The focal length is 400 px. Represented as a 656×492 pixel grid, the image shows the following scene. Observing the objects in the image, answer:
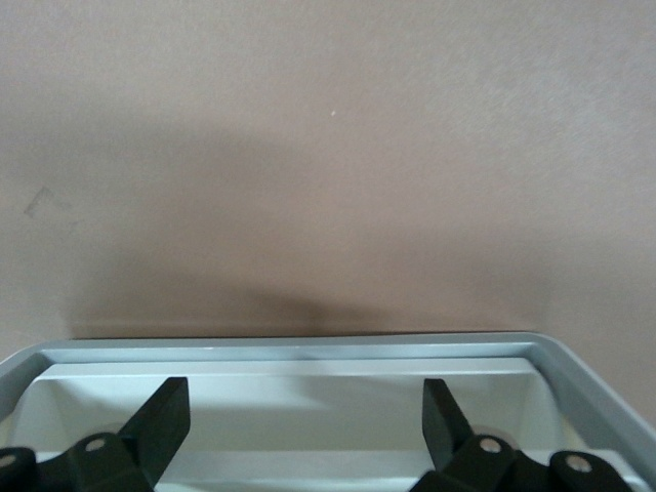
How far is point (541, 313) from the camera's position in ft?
0.677

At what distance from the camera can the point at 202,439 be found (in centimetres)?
20.6

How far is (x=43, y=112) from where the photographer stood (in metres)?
0.186

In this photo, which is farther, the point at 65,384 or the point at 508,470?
the point at 65,384

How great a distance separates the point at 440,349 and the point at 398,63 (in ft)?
0.446

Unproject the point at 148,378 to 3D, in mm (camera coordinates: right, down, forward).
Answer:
(-90, 63, 195)

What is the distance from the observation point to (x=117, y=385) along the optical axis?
0.197m

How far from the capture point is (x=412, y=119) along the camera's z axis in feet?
0.588

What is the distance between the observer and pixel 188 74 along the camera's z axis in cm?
17.8

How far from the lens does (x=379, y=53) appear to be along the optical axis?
17.1 cm

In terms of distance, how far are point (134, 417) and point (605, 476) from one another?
127 mm

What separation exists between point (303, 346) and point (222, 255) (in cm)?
6.2

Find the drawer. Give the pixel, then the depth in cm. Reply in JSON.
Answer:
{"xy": [308, 354], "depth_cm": 20.2}

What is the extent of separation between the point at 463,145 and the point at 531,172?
35 mm

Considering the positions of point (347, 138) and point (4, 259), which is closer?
point (347, 138)

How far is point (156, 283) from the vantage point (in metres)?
0.211

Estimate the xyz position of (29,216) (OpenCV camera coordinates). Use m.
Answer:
(-0.156, -0.017, 0.203)

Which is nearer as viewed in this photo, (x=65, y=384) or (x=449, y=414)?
(x=449, y=414)
